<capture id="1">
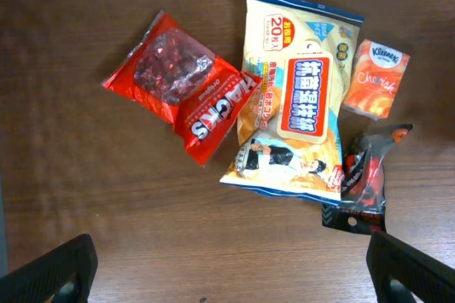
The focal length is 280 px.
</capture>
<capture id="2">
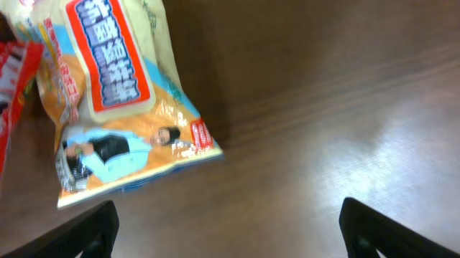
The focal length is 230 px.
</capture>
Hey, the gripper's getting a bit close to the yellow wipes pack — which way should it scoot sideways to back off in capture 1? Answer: left
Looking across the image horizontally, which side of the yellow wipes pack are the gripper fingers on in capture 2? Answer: right
